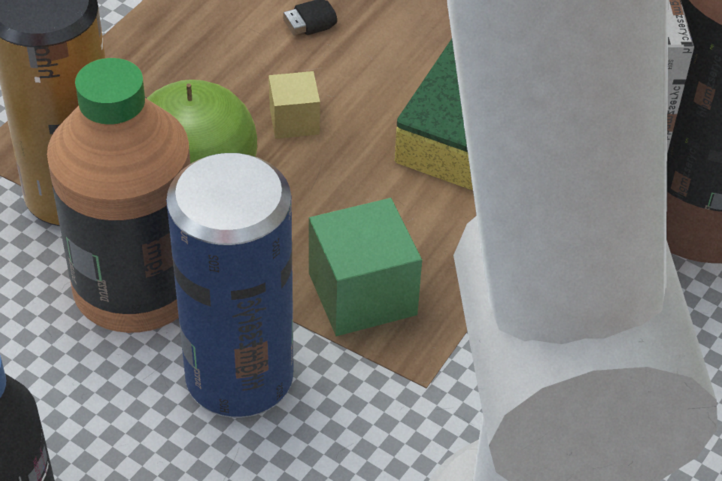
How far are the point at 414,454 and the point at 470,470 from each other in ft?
0.170

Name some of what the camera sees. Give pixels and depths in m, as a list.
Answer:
- block (364, 266): 0.724 m
- plug (310, 17): 0.896 m

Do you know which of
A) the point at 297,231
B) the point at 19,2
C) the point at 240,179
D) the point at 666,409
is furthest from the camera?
the point at 297,231

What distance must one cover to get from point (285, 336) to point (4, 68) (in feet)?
0.619

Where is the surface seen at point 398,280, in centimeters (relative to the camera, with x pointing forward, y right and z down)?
(73.4, 1.8, 2.0)

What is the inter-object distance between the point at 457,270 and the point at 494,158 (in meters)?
0.125

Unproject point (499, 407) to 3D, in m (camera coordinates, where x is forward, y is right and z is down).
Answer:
(0.504, 0.047, 0.057)

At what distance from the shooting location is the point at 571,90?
407 mm

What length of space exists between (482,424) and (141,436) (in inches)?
7.72

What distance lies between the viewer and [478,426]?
718mm

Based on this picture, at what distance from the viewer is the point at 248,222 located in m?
0.622

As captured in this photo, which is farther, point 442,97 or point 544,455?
point 442,97

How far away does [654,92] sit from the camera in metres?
0.426

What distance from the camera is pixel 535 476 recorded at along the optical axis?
529mm

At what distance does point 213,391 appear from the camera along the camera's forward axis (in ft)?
2.298

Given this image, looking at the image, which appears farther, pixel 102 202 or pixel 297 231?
pixel 297 231

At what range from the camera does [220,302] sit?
64.8 centimetres

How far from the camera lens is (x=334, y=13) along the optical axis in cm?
90.2
